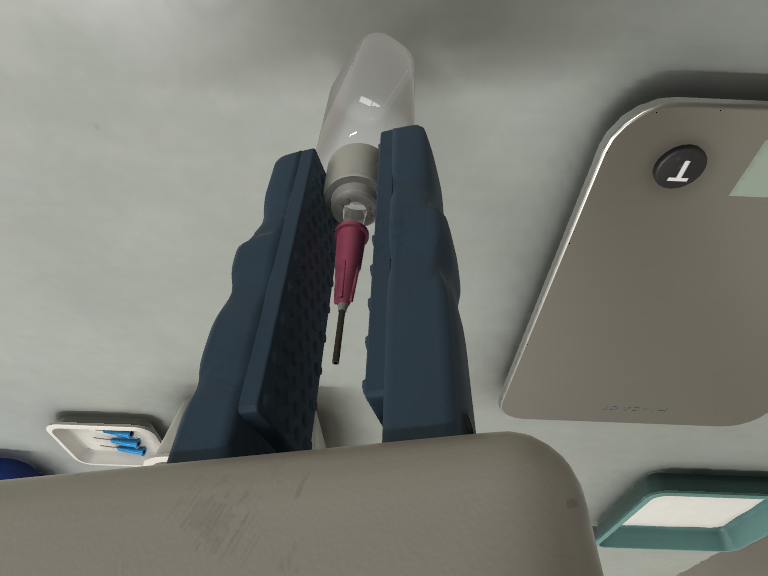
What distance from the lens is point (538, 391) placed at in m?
0.303

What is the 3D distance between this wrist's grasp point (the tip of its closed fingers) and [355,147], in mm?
11

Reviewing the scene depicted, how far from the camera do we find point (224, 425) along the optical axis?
0.252 ft

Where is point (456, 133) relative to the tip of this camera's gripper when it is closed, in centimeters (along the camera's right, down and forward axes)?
(2.7, -2.9, 6.4)

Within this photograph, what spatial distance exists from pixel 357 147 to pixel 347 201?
0.053 ft

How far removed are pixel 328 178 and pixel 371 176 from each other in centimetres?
1.1

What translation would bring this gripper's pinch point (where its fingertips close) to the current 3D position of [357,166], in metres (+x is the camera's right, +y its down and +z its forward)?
(-0.008, 0.003, -0.011)

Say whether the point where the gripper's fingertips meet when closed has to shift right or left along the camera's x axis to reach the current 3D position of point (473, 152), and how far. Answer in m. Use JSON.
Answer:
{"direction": "right", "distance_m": 0.035}

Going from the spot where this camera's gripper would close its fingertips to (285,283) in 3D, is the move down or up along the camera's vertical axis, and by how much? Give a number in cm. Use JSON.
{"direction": "down", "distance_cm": 3.1}

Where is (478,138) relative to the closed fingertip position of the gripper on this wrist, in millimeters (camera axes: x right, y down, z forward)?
(36, -27, 66)

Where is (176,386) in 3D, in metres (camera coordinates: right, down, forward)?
(-0.142, 0.067, 0.342)

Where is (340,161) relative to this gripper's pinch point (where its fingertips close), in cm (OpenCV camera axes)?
(-1.2, 0.1, -0.8)

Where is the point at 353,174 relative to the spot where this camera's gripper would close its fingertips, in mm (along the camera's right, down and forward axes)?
(-9, 5, -13)

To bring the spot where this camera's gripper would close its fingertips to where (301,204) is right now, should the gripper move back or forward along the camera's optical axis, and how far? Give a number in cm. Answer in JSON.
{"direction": "back", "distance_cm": 2.0}

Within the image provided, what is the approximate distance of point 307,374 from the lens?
0.323 ft

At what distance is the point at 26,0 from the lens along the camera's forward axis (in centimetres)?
16.5

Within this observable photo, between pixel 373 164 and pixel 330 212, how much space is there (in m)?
0.016

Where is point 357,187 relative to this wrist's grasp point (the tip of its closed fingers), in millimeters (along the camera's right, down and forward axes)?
(-8, 8, -13)

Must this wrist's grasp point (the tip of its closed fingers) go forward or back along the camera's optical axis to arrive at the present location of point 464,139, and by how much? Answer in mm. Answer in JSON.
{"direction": "forward", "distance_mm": 66}

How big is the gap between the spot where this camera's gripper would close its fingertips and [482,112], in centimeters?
7.6
